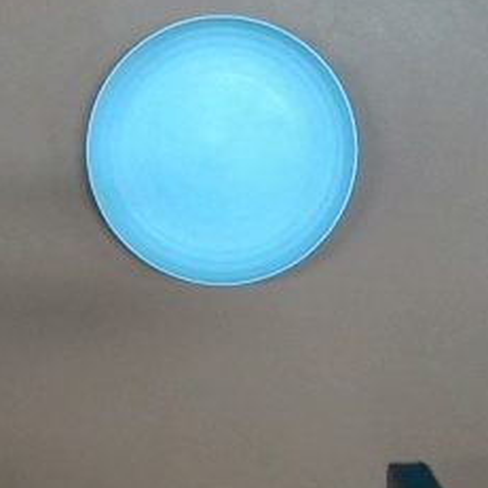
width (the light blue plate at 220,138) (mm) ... 200
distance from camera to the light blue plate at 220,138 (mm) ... 621
